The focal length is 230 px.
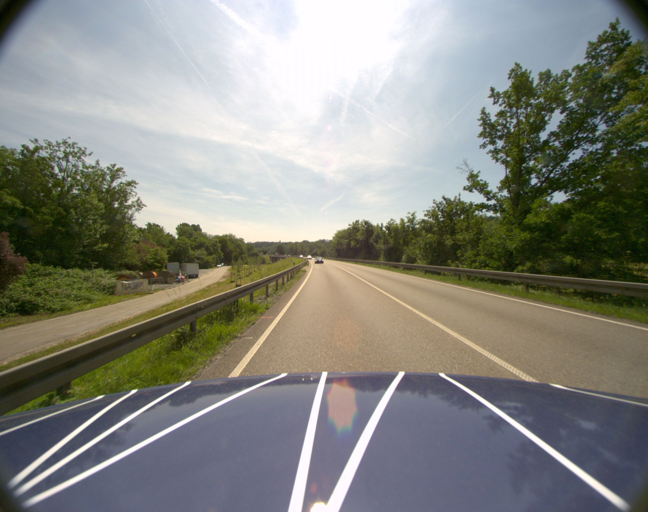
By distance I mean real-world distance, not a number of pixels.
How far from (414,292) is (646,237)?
30.2 ft

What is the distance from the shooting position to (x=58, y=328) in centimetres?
1480

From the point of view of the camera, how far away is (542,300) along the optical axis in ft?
23.7

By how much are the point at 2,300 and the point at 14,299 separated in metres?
0.55

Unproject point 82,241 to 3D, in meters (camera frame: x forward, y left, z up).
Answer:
(29.90, 31.89, 2.20)

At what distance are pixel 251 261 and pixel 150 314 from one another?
108ft

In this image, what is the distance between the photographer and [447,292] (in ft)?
31.8

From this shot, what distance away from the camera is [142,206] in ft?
130

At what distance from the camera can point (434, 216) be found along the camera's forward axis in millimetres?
20981

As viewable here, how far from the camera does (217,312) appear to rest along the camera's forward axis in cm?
480

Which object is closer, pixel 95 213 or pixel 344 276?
pixel 344 276

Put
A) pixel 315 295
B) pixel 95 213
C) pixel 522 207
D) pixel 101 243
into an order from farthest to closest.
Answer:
pixel 101 243
pixel 95 213
pixel 522 207
pixel 315 295

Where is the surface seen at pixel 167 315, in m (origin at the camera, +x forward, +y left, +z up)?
(17.85, 12.39, -4.43)

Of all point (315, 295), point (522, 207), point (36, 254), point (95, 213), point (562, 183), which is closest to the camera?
point (315, 295)

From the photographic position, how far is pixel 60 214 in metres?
30.4

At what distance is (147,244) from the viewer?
53.7 meters

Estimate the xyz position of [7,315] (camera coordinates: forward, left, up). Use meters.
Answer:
(17.21, 24.06, -4.31)

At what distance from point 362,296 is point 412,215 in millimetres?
23435

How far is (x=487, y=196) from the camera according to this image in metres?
14.2

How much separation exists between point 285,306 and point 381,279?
352 inches

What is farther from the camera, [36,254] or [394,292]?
[36,254]

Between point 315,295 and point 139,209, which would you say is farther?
point 139,209

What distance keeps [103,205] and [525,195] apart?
46.3m
